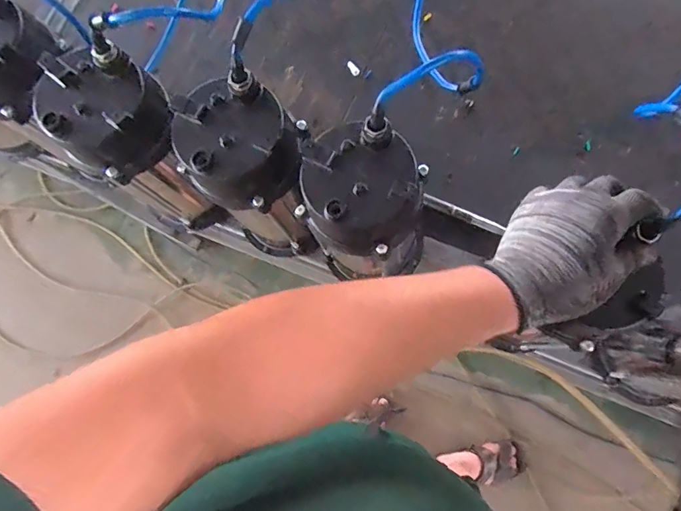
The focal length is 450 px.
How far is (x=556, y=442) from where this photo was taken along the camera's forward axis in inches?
47.29

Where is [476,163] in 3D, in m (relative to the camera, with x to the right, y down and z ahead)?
(0.211, -0.142, 0.681)

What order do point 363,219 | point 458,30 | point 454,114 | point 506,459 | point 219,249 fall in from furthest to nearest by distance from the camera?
point 219,249
point 506,459
point 458,30
point 454,114
point 363,219

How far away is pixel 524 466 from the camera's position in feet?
4.04

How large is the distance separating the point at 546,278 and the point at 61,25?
0.57m

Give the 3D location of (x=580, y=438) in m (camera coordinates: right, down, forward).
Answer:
(0.649, 0.494, 1.163)

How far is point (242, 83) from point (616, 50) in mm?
662

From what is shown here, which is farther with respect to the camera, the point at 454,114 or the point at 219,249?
the point at 219,249

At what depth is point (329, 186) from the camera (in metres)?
0.42

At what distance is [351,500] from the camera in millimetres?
293

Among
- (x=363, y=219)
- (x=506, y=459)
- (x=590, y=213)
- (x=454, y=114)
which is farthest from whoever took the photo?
(x=506, y=459)

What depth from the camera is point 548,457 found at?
1.20 m

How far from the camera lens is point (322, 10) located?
0.74 metres

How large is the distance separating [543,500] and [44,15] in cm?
143.0

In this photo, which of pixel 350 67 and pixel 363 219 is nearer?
pixel 363 219

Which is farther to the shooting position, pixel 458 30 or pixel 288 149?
pixel 458 30

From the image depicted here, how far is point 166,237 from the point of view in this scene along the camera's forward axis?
4.684 feet

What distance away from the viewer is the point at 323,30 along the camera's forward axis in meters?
0.74

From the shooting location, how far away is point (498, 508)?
1225mm

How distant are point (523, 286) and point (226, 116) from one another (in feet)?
1.04

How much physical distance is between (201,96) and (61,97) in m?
0.14

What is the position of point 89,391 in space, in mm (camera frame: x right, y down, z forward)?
(-123, 67, 233)

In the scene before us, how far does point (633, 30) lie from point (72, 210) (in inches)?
65.20
